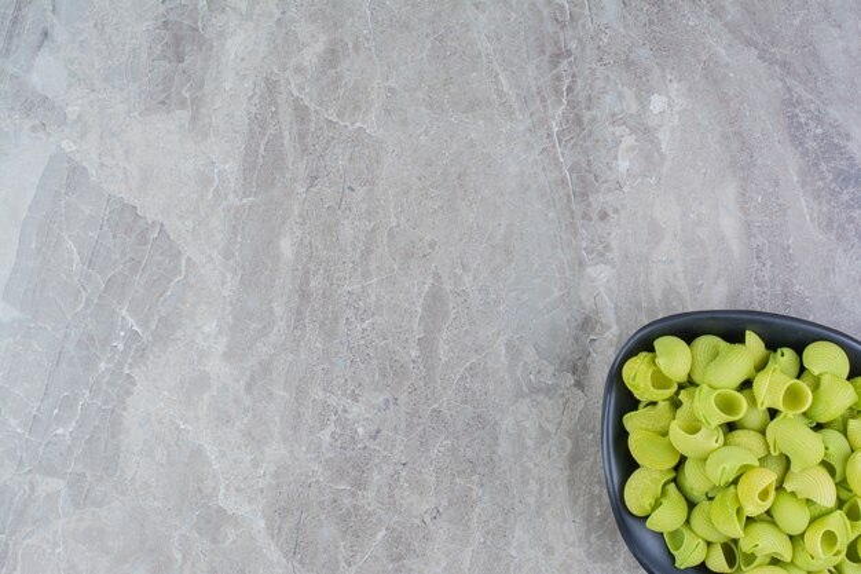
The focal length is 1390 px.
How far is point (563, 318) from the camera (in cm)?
74.9
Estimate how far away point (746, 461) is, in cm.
64.9
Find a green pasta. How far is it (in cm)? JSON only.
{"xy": [795, 442], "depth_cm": 64.8}
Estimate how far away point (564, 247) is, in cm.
75.2
